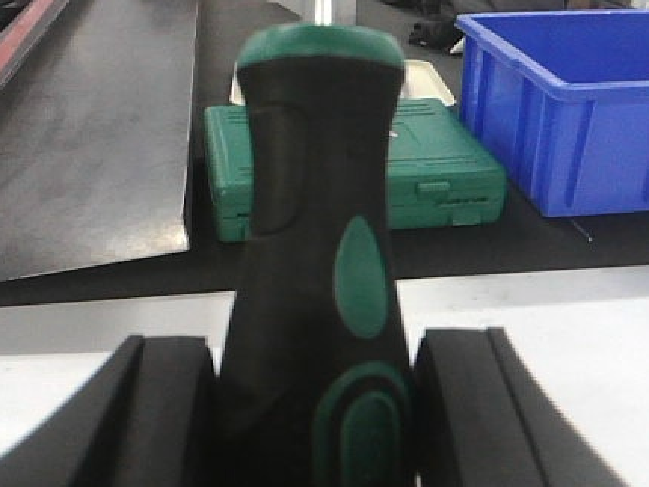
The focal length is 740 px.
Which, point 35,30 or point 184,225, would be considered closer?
point 184,225

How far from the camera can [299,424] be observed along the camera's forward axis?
0.102 meters

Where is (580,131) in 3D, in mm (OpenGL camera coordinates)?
(291, 127, -848)

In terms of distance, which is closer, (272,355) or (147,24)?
(272,355)

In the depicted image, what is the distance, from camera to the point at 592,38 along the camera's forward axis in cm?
112.9

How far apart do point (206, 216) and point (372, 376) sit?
2.583 ft

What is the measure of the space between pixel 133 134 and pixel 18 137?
167 mm

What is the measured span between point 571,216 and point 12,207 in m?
0.661

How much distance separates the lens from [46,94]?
120.0 centimetres

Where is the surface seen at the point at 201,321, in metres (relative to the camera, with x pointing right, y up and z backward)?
(-0.127, -0.081, -0.776)

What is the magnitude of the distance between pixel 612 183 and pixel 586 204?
38 mm

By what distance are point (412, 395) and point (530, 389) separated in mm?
17

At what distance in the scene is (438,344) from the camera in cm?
10.7

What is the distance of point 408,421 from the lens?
10.8cm

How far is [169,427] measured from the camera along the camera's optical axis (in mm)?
93

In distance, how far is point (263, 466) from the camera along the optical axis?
10.2 cm

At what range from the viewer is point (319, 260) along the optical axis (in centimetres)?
10.4

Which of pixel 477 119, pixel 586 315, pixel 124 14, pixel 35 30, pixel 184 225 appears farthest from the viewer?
pixel 124 14

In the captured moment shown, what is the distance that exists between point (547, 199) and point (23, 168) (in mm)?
655

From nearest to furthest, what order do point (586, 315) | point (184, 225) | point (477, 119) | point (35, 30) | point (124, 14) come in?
1. point (184, 225)
2. point (586, 315)
3. point (477, 119)
4. point (35, 30)
5. point (124, 14)

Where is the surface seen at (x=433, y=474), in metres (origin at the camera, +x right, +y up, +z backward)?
(0.014, -0.029, -0.098)

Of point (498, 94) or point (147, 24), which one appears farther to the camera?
point (147, 24)

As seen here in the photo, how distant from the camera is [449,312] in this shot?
802 mm
